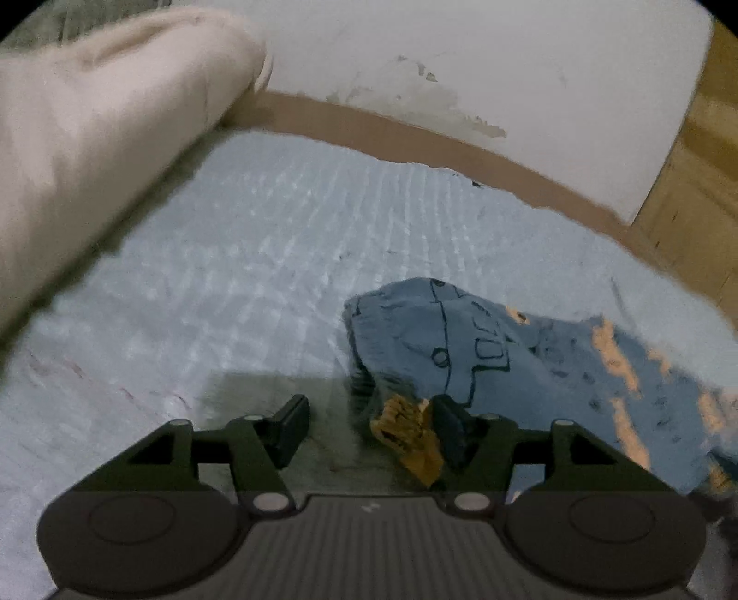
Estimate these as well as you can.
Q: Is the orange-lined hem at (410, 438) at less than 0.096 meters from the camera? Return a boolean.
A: false
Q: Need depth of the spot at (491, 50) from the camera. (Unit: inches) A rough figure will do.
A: Approximately 36 inches.
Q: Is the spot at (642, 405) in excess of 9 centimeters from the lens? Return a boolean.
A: true
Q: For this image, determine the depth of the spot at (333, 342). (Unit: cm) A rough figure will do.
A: About 20 centimeters.
